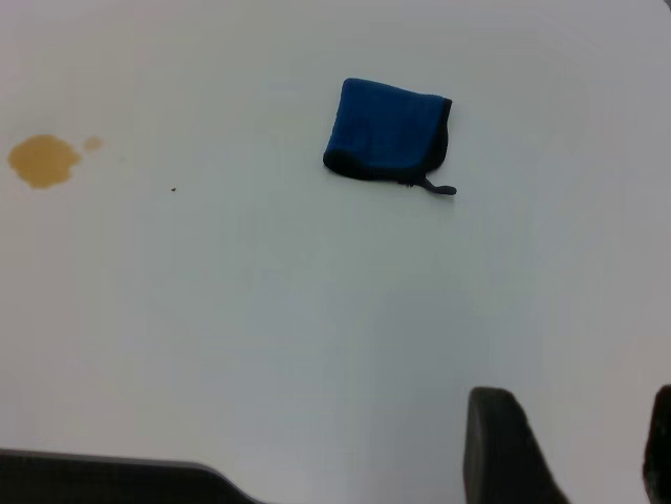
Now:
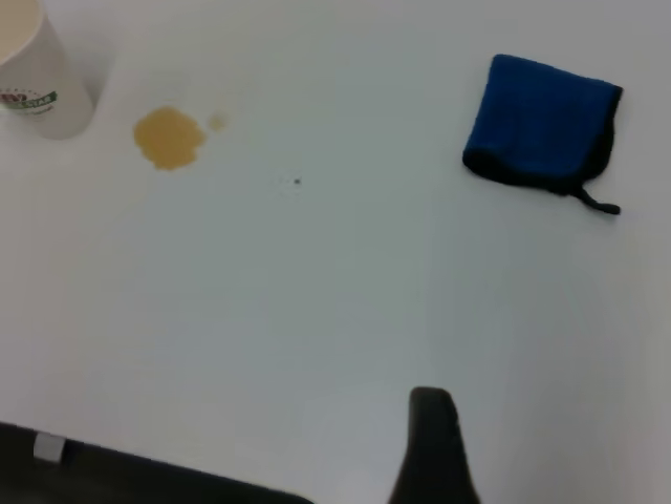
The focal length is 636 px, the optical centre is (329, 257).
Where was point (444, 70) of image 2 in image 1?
[301, 94]
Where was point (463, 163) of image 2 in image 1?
[324, 164]
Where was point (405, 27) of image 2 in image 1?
[264, 61]
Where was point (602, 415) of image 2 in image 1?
[460, 358]
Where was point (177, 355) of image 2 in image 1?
[59, 353]
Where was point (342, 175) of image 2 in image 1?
[215, 182]
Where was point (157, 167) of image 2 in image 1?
[32, 185]
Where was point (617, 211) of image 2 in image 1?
[453, 192]
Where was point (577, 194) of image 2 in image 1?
[421, 184]
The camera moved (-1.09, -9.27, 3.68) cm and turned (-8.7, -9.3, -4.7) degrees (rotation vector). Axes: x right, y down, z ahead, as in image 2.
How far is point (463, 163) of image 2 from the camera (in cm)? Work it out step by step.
In image 1: (324, 164)
Lens distortion: small
With the camera's turn undone = (324, 164) rotated by (8.7, 9.3, 4.7) degrees = (442, 65)
Shift in y = 65 - 163 = -98 px
Pixels from centre = 65 - 257 = -192 px
Depth = (focal length * move down - pixels from centre * move ahead) / shift = (636 * (-9.27) - (-192) * 3.68) / (-98) = (-5895.72 - (-706.56)) / (-98) = -5189.16 / (-98) = 53.0 cm
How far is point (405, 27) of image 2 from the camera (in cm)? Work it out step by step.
In image 1: (264, 61)
Lens distortion: small
With the camera's turn undone = (264, 61) rotated by (8.7, 9.3, 4.7) degrees = (388, -51)
Shift in y = -51 - 27 = -78 px
Pixels from centre = -51 - 257 = -308 px
Depth = (focal length * move down - pixels from centre * move ahead) / shift = (636 * (-9.27) - (-308) * 3.68) / (-78) = (-5895.72 - (-1133.44)) / (-78) = -4762.28 / (-78) = 61.1 cm
